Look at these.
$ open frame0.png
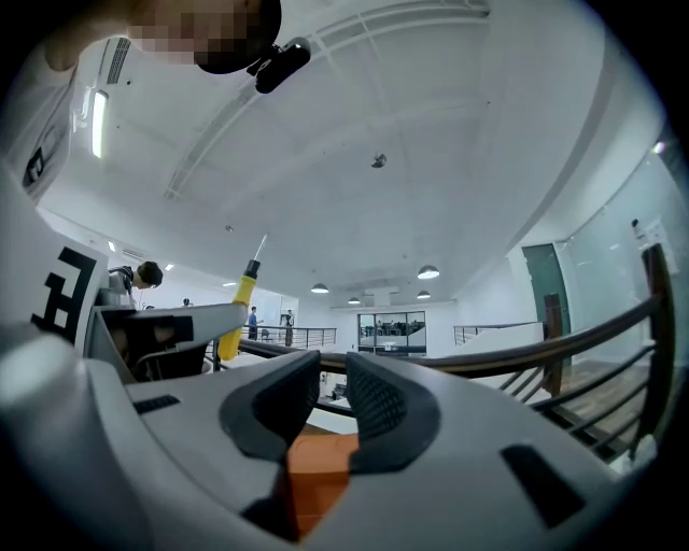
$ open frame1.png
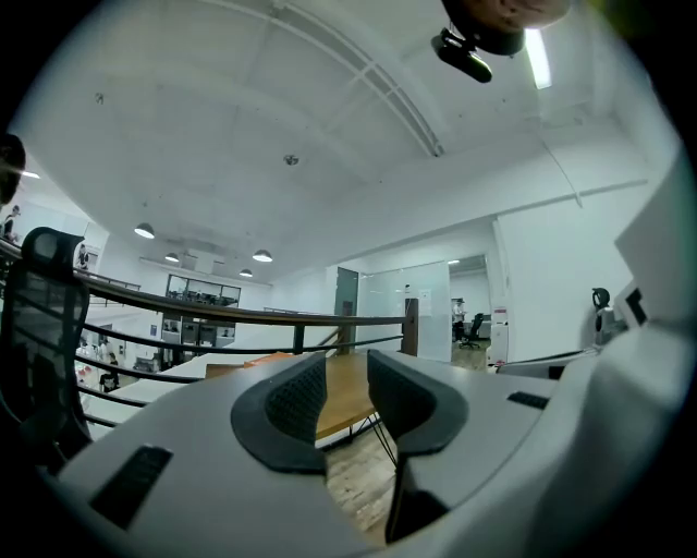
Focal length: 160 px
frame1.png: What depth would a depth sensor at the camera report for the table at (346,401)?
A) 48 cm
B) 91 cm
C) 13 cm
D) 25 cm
A

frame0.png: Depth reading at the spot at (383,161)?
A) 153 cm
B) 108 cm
A

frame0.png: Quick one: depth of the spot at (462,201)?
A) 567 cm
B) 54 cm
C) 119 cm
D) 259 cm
D

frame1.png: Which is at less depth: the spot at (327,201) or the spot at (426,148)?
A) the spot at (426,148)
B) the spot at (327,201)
A

